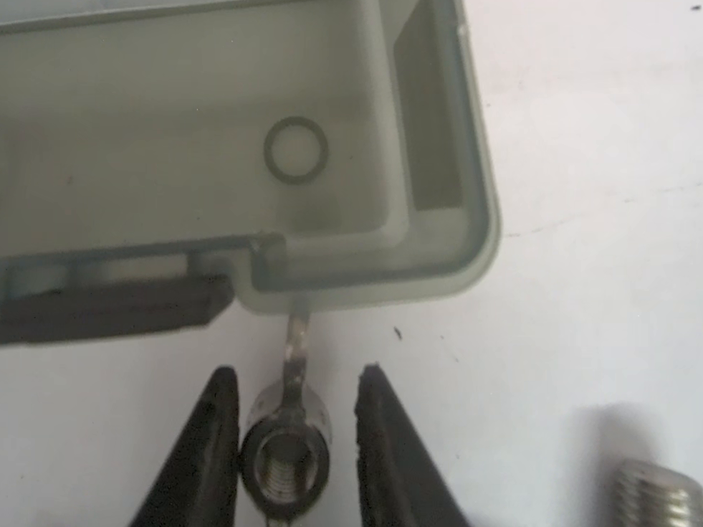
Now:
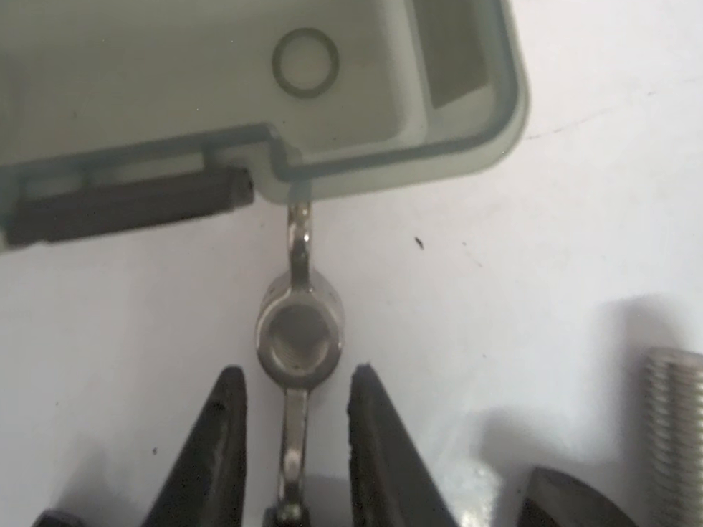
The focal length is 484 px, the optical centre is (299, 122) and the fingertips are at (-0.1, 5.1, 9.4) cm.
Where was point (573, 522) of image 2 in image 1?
out of view
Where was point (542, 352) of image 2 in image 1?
[516, 456]
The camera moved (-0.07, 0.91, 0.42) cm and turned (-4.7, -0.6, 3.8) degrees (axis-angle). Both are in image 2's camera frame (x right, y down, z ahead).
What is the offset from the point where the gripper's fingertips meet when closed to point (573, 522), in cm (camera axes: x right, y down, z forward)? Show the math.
In image 1: out of view, so can't triangulate
Estimated depth ≈ 8.6 cm
Right of the camera ≈ 4.9 cm
Down from the camera ≈ 6.7 cm
From the fingertips = (right, down, depth) - fingertips = (4.9, 6.7, 8.6) - (-0.1, 5.1, 9.4) = (5.0, 1.6, -0.8) cm
Between the fingers? maybe
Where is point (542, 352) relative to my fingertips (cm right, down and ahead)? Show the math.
In image 1: (516, 456)
Lens distortion: small, but non-square pixels can throw off triangulation
Estimated depth ≈ 10.5 cm
Right of the camera ≈ 5.3 cm
Down from the camera ≈ 4.7 cm
From the fingertips = (right, down, depth) - fingertips = (5.3, 4.7, 10.5) - (-0.1, 5.1, 9.4) = (5.4, -0.4, 1.1) cm
Between the fingers? no
